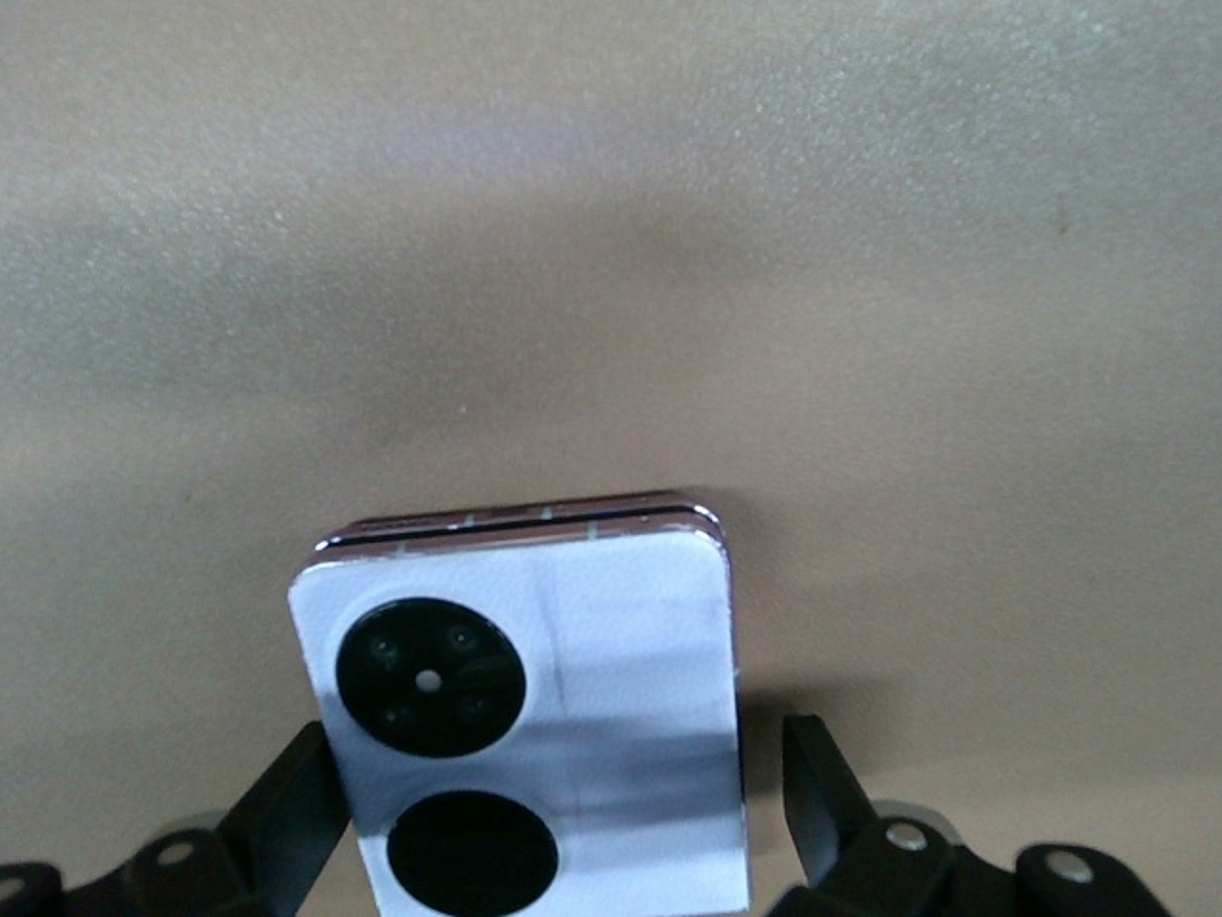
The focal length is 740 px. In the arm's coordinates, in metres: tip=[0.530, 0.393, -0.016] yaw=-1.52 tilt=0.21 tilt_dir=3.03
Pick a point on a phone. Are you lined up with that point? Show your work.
Phone: pixel (537, 734)
Where the gripper would land: (566, 730)
Gap right in the picture ≈ -0.002 m
Gap up in the picture ≈ 0.023 m
Picture right, in the arm's axes = (cos(yaw), sin(yaw)) = (cos(-1.52), sin(-1.52)) = (0.051, -0.999)
Picture up, in the arm's axes = (-sin(yaw), cos(yaw)) = (0.999, 0.051)
Move = gap right · picture right + gap up · picture up = -0.002 · (0.051, -0.999) + 0.023 · (0.999, 0.051) = (0.023, 0.003) m
Target = tip + move = (0.530, 0.393) + (0.023, 0.003) = (0.553, 0.396) m
Distance to move = √(0.023² + 0.003²) = 0.023 m
Lined up (within 0.02 m)? 0.023 ≥ 0.02, so no
